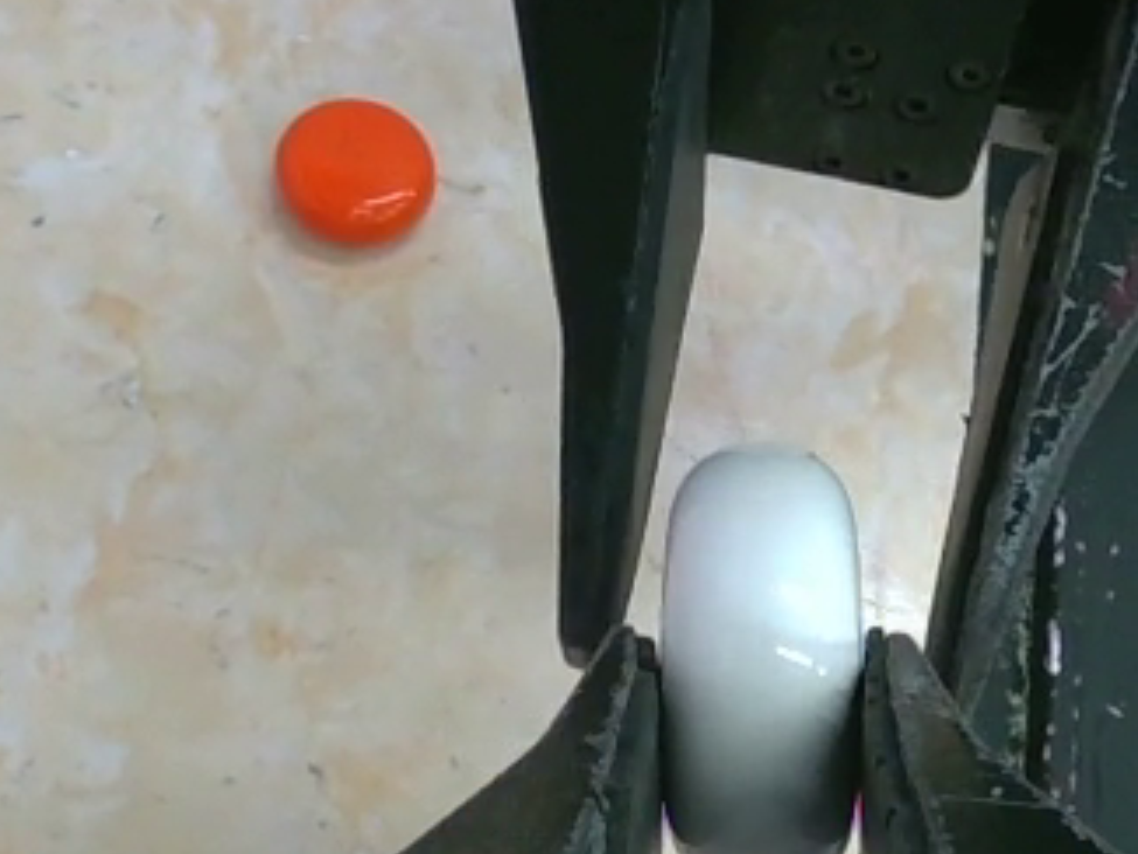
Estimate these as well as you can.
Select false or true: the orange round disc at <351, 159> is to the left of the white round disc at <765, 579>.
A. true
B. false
A.
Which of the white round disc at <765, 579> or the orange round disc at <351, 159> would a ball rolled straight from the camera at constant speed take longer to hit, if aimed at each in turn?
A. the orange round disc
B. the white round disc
A.
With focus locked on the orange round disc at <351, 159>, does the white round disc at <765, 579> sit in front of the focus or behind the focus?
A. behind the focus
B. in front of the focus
B.
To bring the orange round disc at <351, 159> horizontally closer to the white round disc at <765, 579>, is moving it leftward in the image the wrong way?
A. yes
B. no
A.
